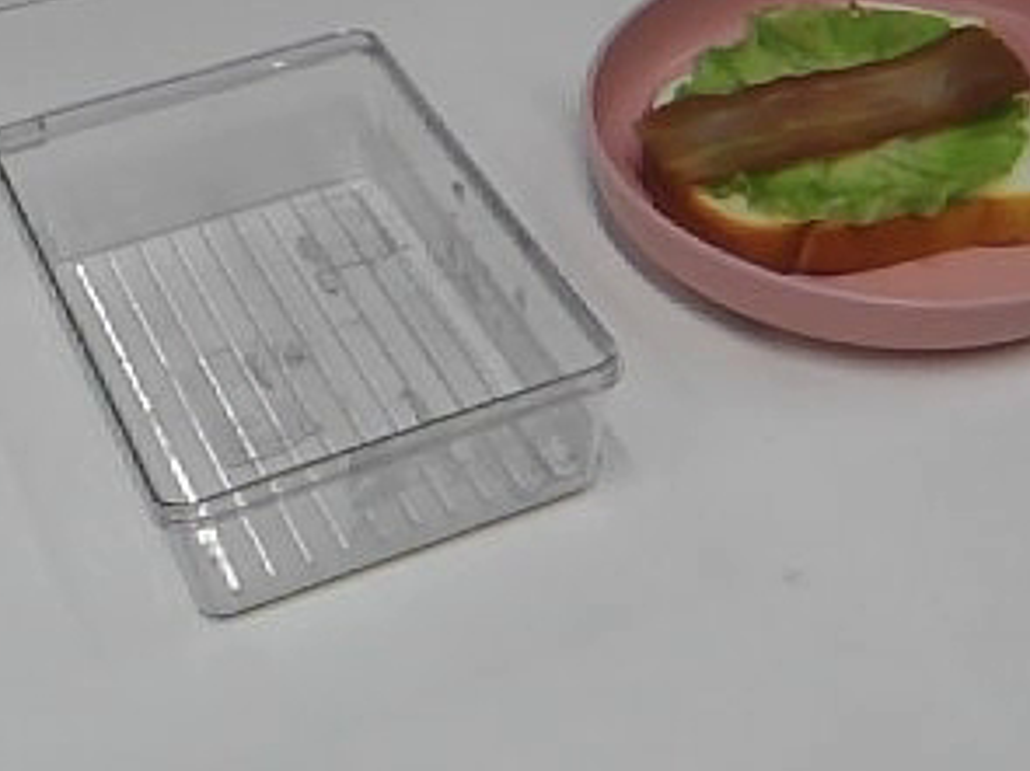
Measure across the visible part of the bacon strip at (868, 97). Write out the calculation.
Physical span ≈ 12.8 cm
Opposite edges: (648, 152), (1021, 60)
Span in the image = √((1021 - 648)² + (152 - 60)²) = 384 px
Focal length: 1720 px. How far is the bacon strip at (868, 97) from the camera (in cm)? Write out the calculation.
Distance from the camera = focal length × physical span / span in the image = 1720 × 12.8 / 384 = 57.3 cm
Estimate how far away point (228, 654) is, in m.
0.466
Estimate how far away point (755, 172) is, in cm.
55.6
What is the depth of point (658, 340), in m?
0.545
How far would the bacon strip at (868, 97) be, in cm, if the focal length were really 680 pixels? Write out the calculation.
Distance from the camera = focal length × physical span / span in the image = 680 × 12.8 / 384 = 22.7 cm
